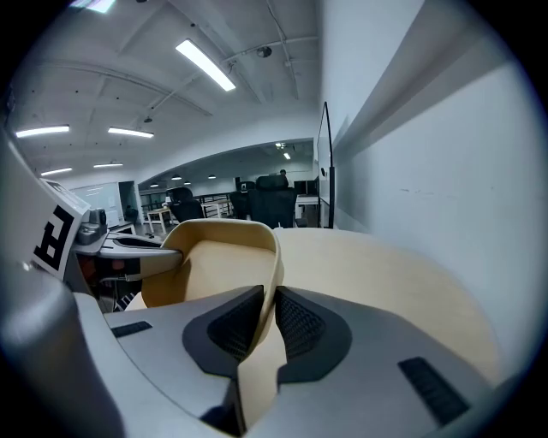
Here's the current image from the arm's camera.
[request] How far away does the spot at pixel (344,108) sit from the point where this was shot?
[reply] 0.81 m
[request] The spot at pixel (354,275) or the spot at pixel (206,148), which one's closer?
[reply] The spot at pixel (354,275)
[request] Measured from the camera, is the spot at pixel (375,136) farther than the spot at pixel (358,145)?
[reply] No
